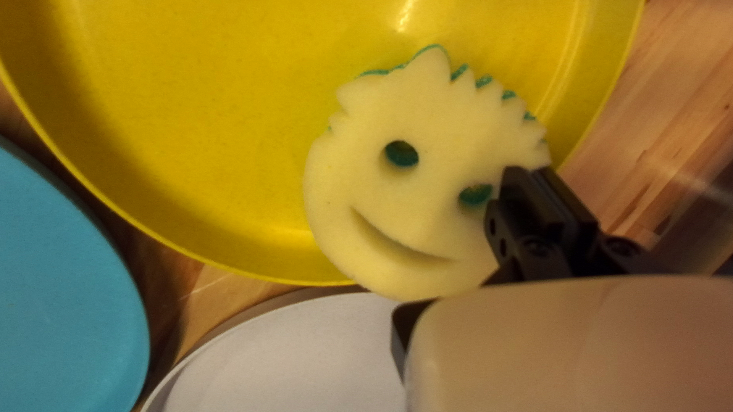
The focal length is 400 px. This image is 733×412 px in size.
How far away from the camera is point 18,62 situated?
5.38 inches

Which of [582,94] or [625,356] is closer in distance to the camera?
[625,356]

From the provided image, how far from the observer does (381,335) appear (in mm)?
266

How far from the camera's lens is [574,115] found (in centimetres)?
20.3

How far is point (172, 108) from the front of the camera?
0.171 m

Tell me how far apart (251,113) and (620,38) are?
0.559 ft

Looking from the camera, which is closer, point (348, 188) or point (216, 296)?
point (348, 188)

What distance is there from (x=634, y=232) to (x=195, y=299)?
28.9 centimetres

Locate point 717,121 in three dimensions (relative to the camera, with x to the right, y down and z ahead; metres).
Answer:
(0.220, -0.051, 0.251)

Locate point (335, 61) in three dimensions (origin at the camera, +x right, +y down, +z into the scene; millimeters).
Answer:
(-12, -63, 178)

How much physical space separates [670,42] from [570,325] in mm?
223

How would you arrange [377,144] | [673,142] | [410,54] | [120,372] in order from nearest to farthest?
1. [377,144]
2. [410,54]
3. [120,372]
4. [673,142]

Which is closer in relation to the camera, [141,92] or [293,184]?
[141,92]

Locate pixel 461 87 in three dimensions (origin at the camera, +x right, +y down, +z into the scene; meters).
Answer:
(0.034, -0.040, 0.141)

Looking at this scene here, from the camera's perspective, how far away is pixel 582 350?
6.6cm

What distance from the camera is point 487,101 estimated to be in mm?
142

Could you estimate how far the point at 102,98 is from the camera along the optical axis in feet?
0.535

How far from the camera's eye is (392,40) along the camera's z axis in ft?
0.589

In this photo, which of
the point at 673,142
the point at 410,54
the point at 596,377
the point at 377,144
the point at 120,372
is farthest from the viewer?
the point at 673,142

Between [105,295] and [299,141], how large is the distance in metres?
0.127

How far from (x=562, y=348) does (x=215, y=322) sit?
210 mm

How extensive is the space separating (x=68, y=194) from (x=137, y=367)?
0.104 metres

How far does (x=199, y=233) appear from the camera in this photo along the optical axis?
0.189 m
